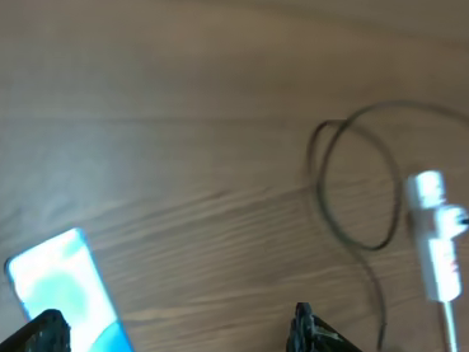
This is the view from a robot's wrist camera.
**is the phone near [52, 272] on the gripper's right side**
no

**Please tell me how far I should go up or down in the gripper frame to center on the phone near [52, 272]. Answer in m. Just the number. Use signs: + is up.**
-0.175

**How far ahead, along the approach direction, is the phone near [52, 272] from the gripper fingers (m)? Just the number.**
0.247

